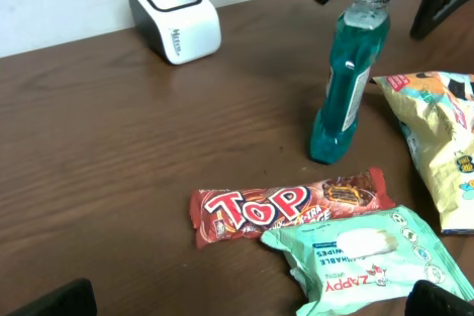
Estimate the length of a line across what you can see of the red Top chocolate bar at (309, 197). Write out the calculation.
Physical span ≈ 16.8 cm
Opposite edges: (192, 220), (384, 183)
Span in the image = √((384 - 192)² + (220 - 183)²) = 196 px
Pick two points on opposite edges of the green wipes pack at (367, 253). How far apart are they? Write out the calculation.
Physical span ≈ 6.1 cm
Opposite edges: (361, 216), (375, 301)
Span in the image = √((375 - 361)² + (301 - 216)²) = 86 px
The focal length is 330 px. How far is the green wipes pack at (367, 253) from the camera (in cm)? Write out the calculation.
Depth = focal length × physical span / span in the image = 330 × 6.1 / 86 = 23.4 cm
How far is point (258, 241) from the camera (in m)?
0.264
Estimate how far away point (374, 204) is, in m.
0.270
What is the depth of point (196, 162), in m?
0.323
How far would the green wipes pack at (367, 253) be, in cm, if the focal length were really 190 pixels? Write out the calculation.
Depth = focal length × physical span / span in the image = 190 × 6.1 / 86 = 13.5 cm
